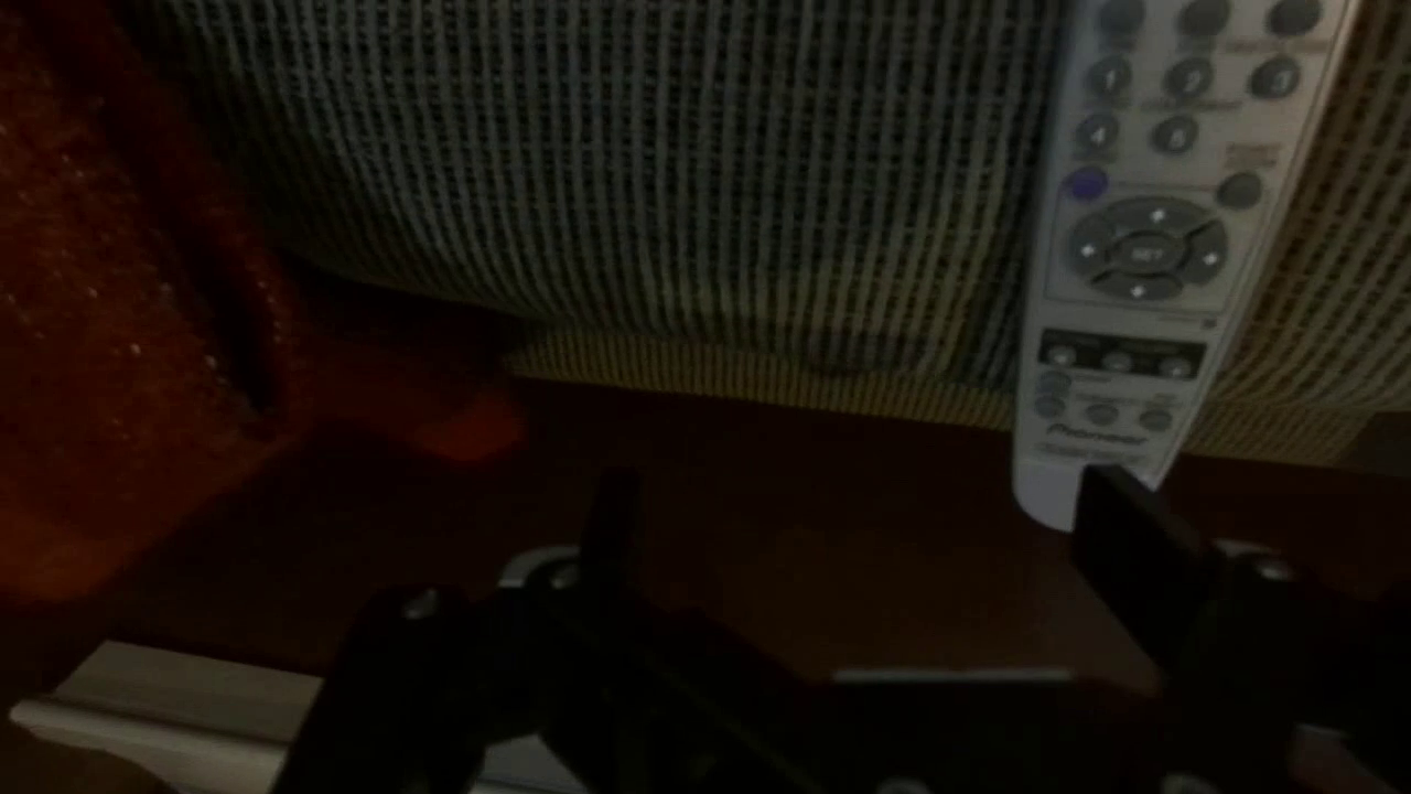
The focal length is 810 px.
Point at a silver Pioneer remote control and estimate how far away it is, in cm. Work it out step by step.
Position in the image: (1193, 86)
Edge pixels: (1034, 229), (1258, 275)
Size in the image = √((1258 - 1034)² + (275 - 229)²) = 229 px
True size ≈ 4.6 cm
Depth = focal length × true size / size in the image = 810 × 4.6 / 229 = 16.3 cm
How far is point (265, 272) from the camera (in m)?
0.174
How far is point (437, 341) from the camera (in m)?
0.304
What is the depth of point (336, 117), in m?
0.191
